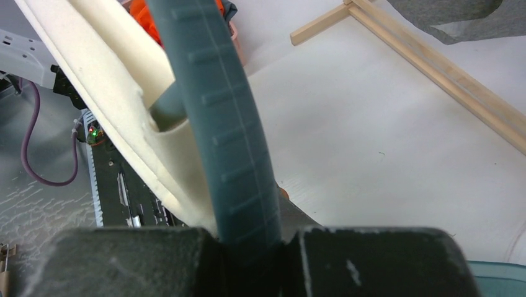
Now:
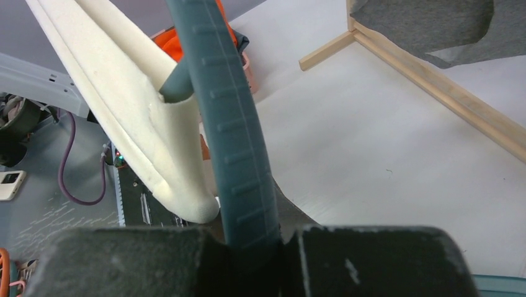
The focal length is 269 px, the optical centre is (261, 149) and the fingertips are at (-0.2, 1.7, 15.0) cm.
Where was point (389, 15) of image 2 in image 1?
out of view
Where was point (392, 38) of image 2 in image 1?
[398, 6]
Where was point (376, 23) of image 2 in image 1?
out of view
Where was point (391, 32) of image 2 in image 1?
[397, 0]
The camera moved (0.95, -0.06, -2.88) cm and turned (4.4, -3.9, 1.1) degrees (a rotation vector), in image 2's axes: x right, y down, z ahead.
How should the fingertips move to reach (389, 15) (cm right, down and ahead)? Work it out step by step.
Match in image 1: out of view, so can't triangulate
Depth by eye ≈ 28.7 cm
Right of the camera ≈ 13.8 cm
Down from the camera ≈ -14.5 cm
Offset = (right, down, depth) - fingertips = (13.8, -14.5, 28.7) - (-0.2, 1.7, 15.0) = (14.0, -16.2, 13.7) cm
Would closing now pinch that exact spot? no
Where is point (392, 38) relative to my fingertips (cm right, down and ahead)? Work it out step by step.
Match in image 1: (398, 6)
Lens distortion: small
Without the rotation = (398, 6) rotated by (-4.4, 3.9, -1.1) degrees = (414, 24)
Disparity in x = 414 - 392 = 22 px
Pixels from centre = 414 - 261 = 153 px
Depth = (focal length * move right - pixels from centre * move ahead) / disparity = (269 * 0.95 - 153 * (-2.88)) / 22 = (255.55 - (-440.64)) / 22 = 696.19 / 22 = 31.6 cm
Right of the camera ≈ 15.6 cm
Down from the camera ≈ -13.3 cm
Offset = (right, down, depth) - fingertips = (15.6, -13.3, 31.6) - (-0.2, 1.7, 15.0) = (15.8, -15.0, 16.6) cm
Would closing now pinch that exact spot? no
